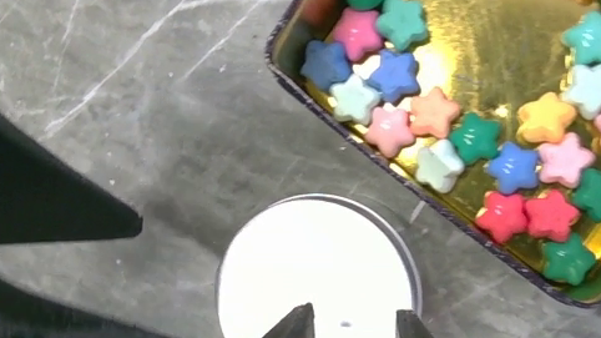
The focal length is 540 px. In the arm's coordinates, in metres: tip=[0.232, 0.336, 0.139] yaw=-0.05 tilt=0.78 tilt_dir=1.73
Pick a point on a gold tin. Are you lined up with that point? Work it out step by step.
Gold tin: pixel (500, 13)
Where the gripper would land, going straight down: (390, 282)
Gap right in the picture ≈ 0.039 m
Gap up in the picture ≈ 0.116 m
Picture right, in the arm's axes = (cos(yaw), sin(yaw)) = (cos(-0.05), sin(-0.05)) = (0.999, -0.050)
Picture up, in the arm's axes = (-sin(yaw), cos(yaw)) = (0.050, 0.999)
Move = gap right * picture right + gap up * picture up = 0.039 * (0.999, -0.050) + 0.116 * (0.050, 0.999) = (0.045, 0.114) m
New position = tip + move = (0.232, 0.336) + (0.045, 0.114) = (0.277, 0.450) m
Distance to move = sqrt(0.045^2 + 0.114^2) = 0.123 m
Lined up (within 0.02 m)? 0.123 >= 0.02, so no
